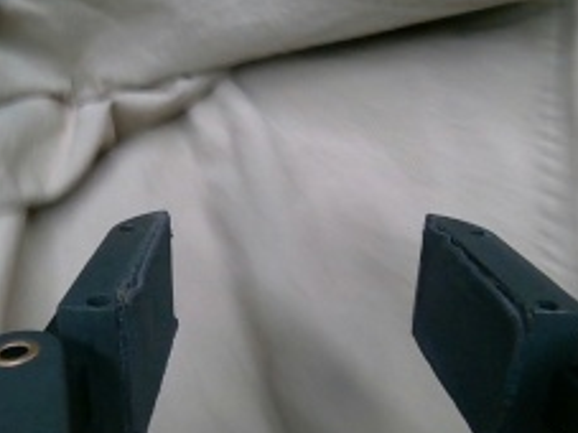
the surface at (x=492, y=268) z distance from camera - 8.4 centimetres
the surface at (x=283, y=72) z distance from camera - 18.9 centimetres
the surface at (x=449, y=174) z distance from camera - 16.9 centimetres
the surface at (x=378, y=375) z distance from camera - 13.6 centimetres
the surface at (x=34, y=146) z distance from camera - 16.6 centimetres
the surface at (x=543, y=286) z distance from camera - 7.9 centimetres
